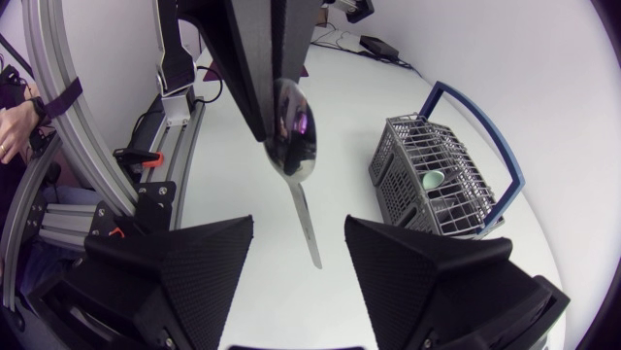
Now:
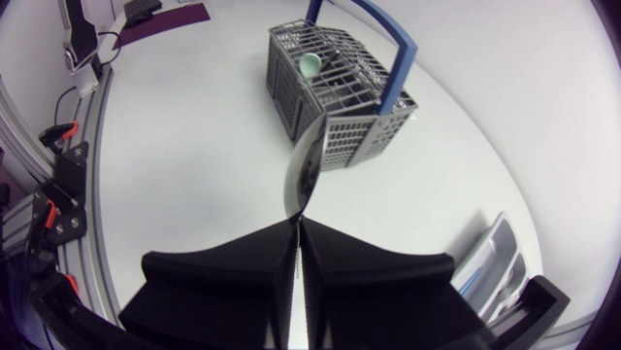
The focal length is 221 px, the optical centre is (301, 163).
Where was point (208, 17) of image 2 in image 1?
[305, 74]
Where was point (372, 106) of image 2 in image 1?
[476, 228]
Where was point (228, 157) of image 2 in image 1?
[329, 241]
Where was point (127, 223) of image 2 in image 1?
hidden
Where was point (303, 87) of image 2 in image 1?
[423, 201]
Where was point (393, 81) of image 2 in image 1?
[499, 210]
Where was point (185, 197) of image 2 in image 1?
[281, 274]
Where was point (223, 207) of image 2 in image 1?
[318, 291]
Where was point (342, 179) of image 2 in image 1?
hidden
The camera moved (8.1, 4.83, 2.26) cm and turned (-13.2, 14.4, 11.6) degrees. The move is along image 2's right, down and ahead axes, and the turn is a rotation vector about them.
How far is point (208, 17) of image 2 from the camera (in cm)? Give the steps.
Match in image 1: (305, 74)
Lens distortion: too large to triangulate
Depth ≈ 56.7 cm
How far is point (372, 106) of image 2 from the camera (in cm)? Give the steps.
Match in image 1: (476, 228)
Lens distortion: too large to triangulate
Depth ≈ 23.1 cm
